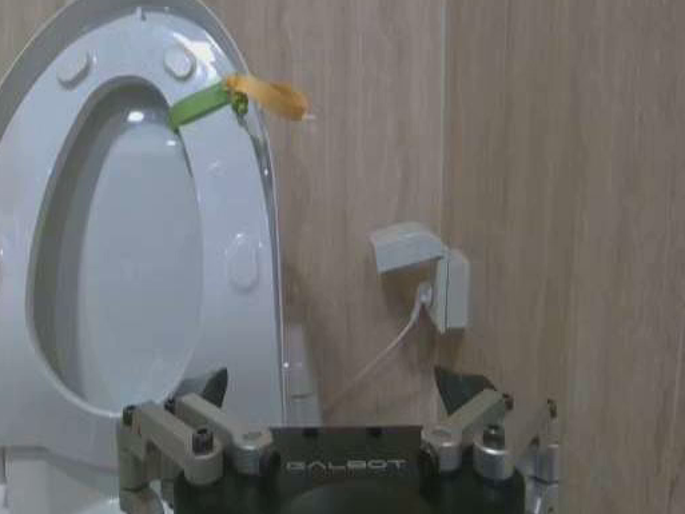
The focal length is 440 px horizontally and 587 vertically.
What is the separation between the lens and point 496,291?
0.667m

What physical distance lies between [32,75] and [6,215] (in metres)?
0.143

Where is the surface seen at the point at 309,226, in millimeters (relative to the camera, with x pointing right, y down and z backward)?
(-62, -42, -788)

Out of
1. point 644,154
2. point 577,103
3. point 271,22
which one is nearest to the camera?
point 644,154

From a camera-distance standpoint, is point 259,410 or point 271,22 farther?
point 271,22

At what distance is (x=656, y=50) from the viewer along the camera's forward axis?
0.361m

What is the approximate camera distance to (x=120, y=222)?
0.530 metres

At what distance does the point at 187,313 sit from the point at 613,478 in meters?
0.484

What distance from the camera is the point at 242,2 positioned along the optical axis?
74.1cm

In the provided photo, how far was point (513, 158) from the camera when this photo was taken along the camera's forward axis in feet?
1.973

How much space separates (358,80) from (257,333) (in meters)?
0.435

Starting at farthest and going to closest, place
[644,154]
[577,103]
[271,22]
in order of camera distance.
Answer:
[271,22] → [577,103] → [644,154]

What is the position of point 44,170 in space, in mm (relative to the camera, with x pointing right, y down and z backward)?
(-357, -78, -491)

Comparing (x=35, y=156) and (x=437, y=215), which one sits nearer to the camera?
(x=35, y=156)

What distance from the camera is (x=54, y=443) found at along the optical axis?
1.572 ft

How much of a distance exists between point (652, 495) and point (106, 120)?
2.129 feet

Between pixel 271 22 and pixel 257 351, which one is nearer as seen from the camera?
pixel 257 351

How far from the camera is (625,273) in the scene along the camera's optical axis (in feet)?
1.326

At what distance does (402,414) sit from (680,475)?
1.649 ft

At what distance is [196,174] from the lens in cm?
49.2

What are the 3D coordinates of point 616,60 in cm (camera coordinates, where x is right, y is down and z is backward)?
(25.1, -13.5, -40.7)

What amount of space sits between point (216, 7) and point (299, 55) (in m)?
0.159

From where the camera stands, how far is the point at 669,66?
350 mm
